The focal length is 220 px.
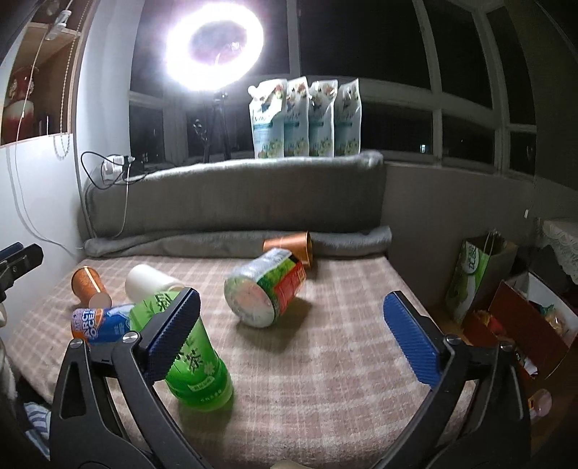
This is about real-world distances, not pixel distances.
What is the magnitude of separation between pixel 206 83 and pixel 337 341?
24.48 inches

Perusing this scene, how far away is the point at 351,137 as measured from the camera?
1.726 feet

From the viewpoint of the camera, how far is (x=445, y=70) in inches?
35.33

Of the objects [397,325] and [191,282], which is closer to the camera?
[397,325]

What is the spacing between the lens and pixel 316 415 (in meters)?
0.153

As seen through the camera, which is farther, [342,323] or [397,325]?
[342,323]

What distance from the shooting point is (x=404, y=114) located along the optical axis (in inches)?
41.93

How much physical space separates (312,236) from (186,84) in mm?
510

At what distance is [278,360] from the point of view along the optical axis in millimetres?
221

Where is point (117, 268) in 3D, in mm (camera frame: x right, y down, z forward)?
(-411, 97, 406)

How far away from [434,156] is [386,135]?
1.165 ft

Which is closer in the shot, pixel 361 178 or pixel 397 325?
pixel 397 325

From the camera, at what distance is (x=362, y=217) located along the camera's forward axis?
1.559ft

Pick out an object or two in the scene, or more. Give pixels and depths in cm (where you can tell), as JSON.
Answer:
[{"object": "bright ring light", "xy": [213, 47]}, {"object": "green-red cup", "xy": [267, 289], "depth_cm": 24.7}, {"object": "grey padded backrest", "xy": [235, 195], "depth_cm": 46.4}, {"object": "green cut-bottle cup", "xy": [195, 364], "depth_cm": 13.3}, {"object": "checked cloth", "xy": [343, 361], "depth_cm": 21.3}]

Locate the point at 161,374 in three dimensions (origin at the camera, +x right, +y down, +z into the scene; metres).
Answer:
(-0.050, 0.057, 0.061)

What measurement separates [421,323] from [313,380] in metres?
0.172

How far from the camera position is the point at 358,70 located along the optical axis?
983 mm

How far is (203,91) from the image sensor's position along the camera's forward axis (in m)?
0.479
